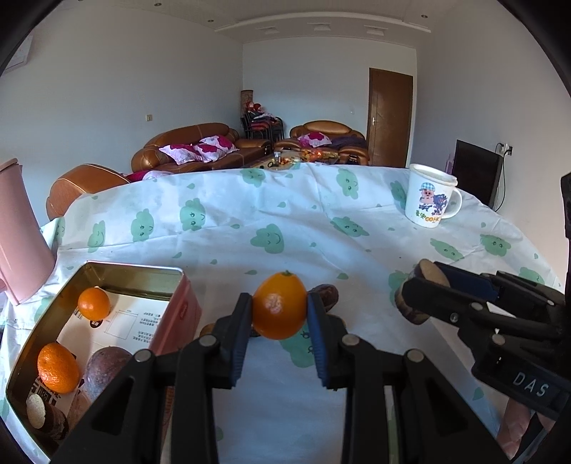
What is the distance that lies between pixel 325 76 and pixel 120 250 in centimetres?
454.3

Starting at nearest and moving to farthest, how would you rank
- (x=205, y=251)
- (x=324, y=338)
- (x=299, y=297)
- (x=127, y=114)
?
1. (x=324, y=338)
2. (x=299, y=297)
3. (x=205, y=251)
4. (x=127, y=114)

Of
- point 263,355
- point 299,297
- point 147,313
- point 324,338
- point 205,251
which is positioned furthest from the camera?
point 205,251

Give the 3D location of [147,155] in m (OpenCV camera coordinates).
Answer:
(-1.503, -1.011, 2.021)

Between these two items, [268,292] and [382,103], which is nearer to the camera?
[268,292]

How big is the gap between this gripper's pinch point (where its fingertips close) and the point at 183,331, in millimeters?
85

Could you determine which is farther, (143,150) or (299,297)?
(143,150)

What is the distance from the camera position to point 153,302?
19.4 centimetres

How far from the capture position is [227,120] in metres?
3.64

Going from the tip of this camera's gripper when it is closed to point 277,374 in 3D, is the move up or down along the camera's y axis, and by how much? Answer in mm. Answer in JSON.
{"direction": "down", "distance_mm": 63}

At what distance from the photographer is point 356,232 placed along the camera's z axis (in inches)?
12.17

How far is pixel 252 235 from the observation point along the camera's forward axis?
0.31m

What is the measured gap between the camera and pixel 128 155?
6.579 feet

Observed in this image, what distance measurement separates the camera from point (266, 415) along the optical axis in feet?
0.38

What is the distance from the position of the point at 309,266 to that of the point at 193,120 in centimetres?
356.7

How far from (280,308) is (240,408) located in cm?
8.5

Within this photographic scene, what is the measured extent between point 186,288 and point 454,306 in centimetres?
18.4

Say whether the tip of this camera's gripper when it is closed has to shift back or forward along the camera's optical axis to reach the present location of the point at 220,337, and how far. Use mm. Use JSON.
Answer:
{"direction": "back", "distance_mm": 48}

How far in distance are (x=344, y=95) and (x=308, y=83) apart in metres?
0.75

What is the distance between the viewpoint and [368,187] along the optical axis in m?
0.39

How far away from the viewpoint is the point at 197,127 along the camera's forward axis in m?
2.75

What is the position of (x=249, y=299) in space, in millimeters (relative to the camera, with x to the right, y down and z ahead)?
(-16, 29, 111)

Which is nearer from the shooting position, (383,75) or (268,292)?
(268,292)

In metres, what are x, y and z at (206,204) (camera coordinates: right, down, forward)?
(-0.121, -0.066, 0.344)

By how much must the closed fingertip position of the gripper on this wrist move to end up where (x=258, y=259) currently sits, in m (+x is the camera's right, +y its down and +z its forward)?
(-0.025, -0.017, 0.129)

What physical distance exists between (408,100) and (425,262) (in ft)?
15.26

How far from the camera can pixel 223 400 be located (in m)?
0.12
